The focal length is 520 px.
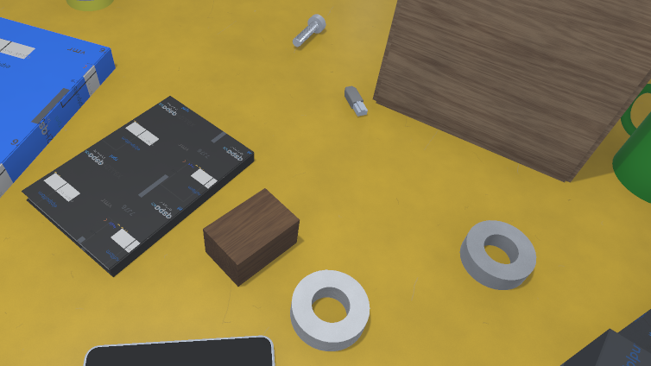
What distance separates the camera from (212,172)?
19.78 inches

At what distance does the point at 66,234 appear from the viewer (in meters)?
0.454

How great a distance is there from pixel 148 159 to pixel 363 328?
0.264 m

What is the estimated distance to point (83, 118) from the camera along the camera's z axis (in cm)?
54.6

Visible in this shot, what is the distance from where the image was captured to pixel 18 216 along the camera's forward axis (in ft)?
1.512

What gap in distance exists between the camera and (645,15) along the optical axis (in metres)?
0.427

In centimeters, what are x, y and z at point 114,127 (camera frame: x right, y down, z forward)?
(-22.6, -5.9, 54.3)

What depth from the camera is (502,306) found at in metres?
0.464

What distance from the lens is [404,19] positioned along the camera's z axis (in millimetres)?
527

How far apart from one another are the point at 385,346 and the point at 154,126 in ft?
1.039

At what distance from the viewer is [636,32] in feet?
1.438

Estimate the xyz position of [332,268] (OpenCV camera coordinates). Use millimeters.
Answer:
(6, 78, 467)

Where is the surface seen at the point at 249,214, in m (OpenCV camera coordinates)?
(-0.066, 0.028, 0.448)

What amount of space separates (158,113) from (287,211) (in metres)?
0.197

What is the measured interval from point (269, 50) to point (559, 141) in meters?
0.355

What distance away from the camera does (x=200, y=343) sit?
0.400m
